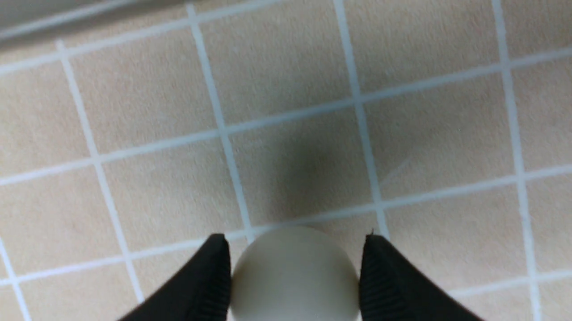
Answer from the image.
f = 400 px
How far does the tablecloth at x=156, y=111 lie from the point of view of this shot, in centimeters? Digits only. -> 14.0
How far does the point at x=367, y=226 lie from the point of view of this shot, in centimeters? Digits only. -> 14.2
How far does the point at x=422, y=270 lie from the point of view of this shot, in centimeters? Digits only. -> 14.4
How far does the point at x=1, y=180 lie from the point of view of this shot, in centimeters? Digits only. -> 14.9
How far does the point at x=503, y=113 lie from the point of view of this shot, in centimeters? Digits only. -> 13.2
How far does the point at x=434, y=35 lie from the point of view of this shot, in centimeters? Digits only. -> 12.9
